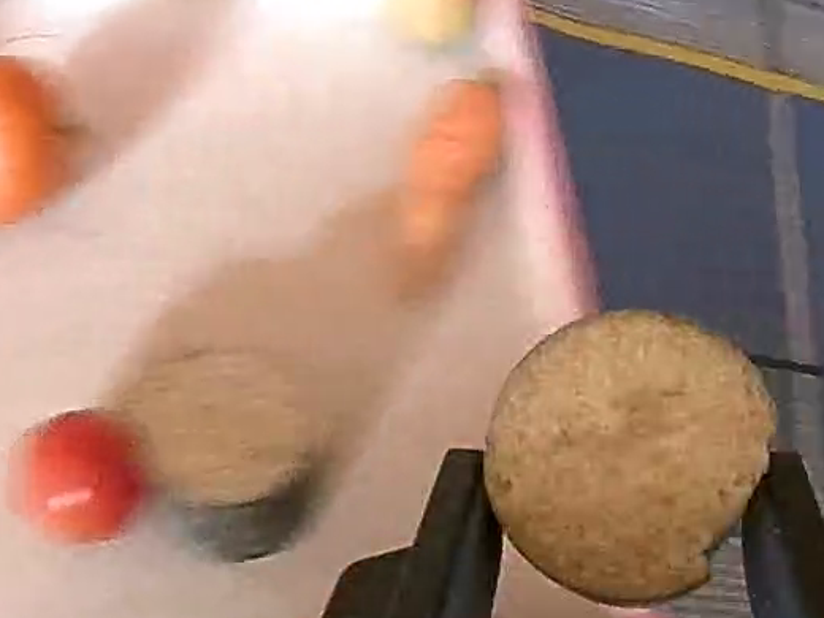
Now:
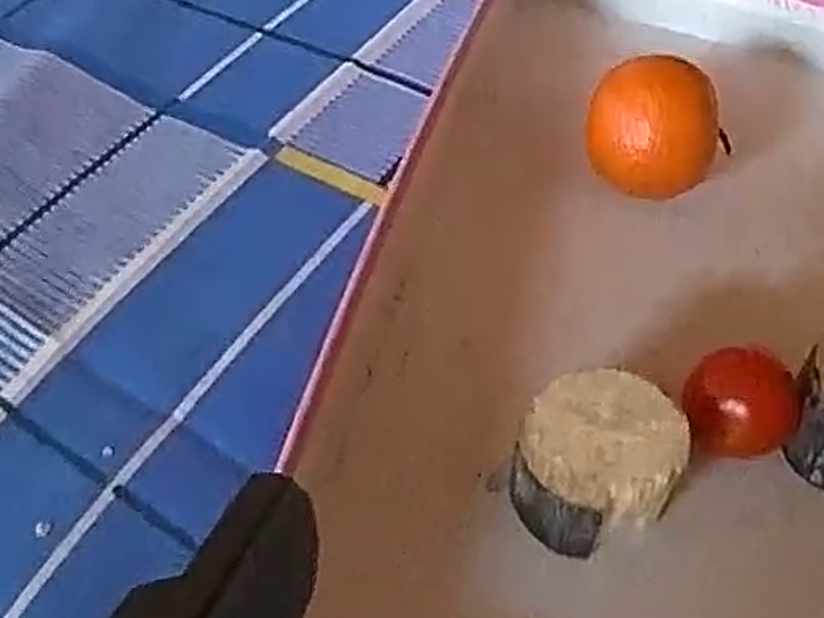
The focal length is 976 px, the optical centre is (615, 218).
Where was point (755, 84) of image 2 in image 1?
[166, 31]
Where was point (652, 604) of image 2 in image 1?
out of view
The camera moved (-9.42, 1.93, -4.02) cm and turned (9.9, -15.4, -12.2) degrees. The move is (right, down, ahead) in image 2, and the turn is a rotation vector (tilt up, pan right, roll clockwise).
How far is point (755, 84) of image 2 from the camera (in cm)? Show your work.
In image 1: (166, 31)
Lens distortion: too large to triangulate
Depth ≈ 32.4 cm
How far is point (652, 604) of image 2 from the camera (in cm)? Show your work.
In image 1: out of view, so can't triangulate
Depth ≈ 18.8 cm
